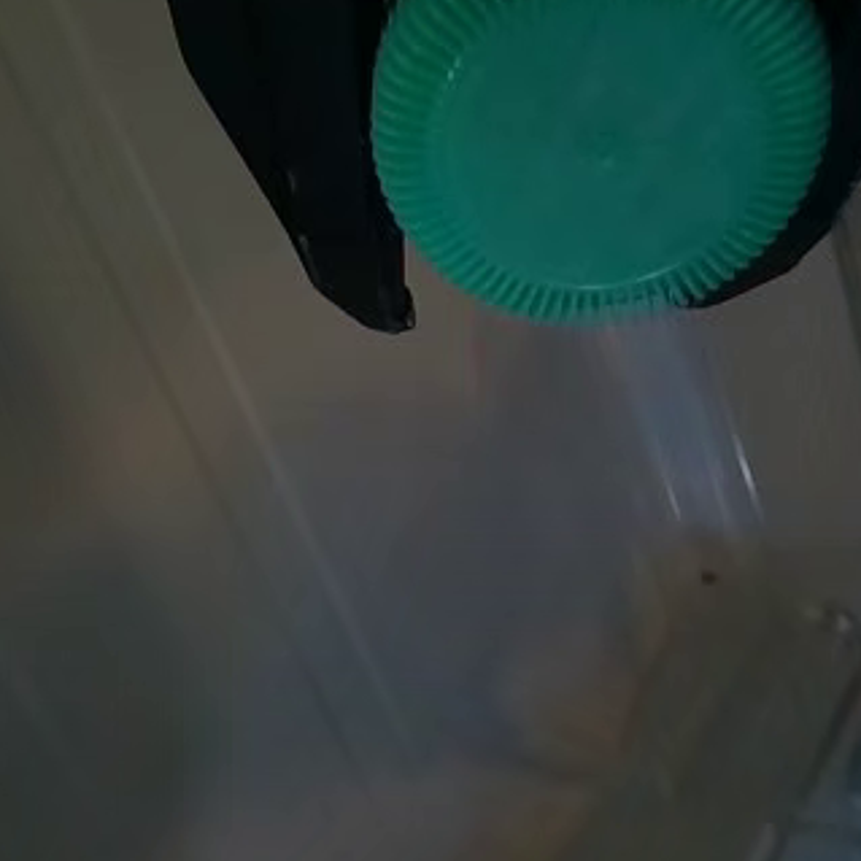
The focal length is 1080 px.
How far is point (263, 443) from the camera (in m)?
0.238
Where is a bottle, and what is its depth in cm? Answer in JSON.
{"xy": [603, 71], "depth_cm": 6.7}
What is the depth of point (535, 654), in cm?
30.8
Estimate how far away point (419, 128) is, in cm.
7.0
